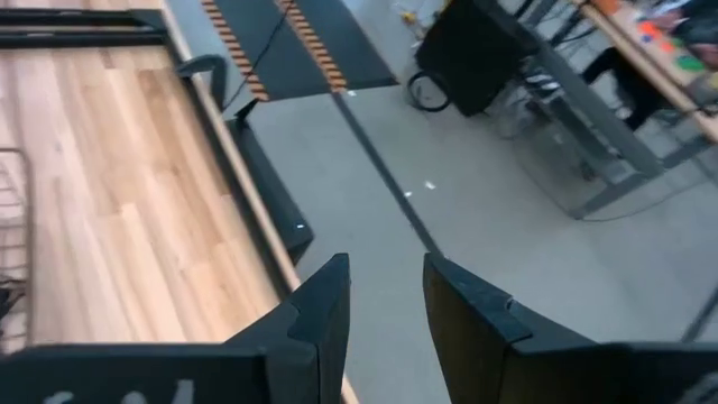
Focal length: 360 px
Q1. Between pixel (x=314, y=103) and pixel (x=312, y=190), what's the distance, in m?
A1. 0.58

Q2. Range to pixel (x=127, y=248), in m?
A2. 0.50

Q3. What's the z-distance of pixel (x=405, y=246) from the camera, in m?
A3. 1.75

